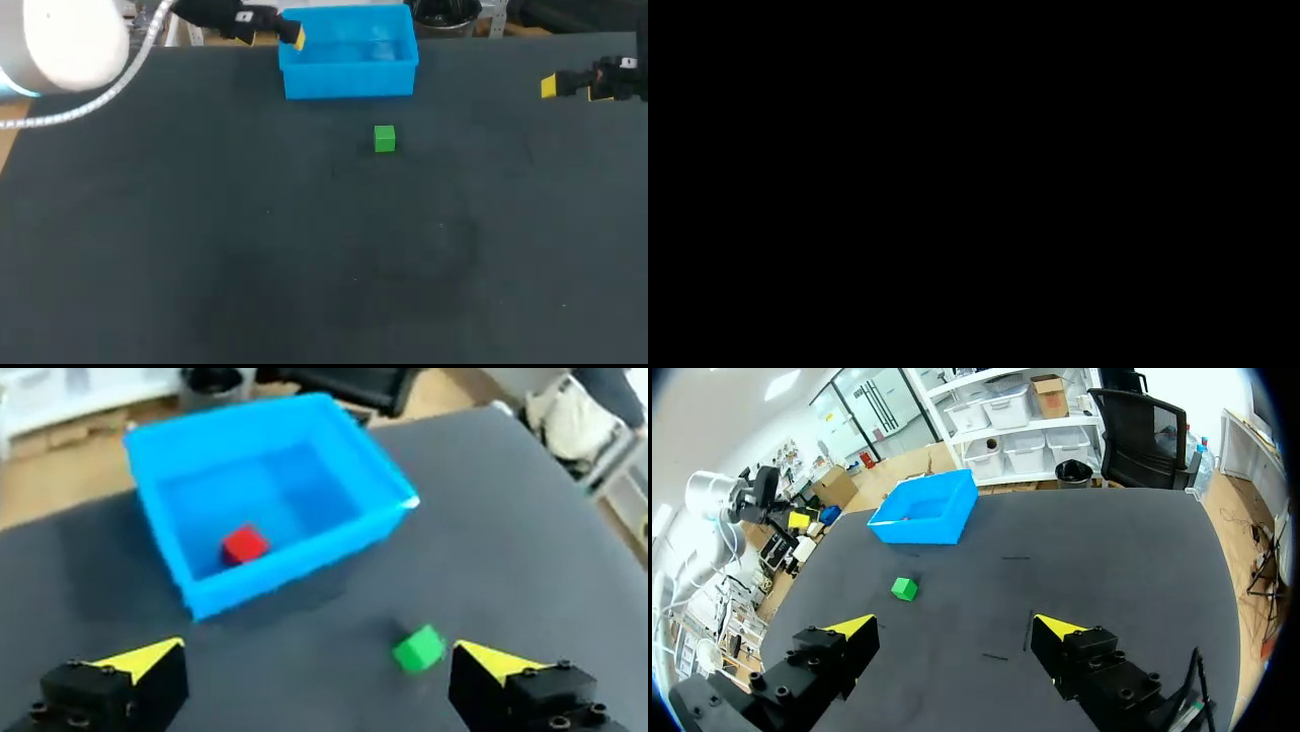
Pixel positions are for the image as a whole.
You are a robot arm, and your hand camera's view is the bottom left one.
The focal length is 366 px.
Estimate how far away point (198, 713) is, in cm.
23.1
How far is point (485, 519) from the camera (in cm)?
46.8
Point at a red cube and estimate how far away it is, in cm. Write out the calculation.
Location: (247, 545)
Edge pixels: (224, 555), (262, 536)
Size in pixels = sqrt((262 - 224)^2 + (555 - 536)^2) = 42 px
Physical size: about 3.7 cm
Depth = focal length * physical size / size in pixels = 366 * 3.7 / 42 = 32.2 cm
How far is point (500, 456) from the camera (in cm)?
59.2
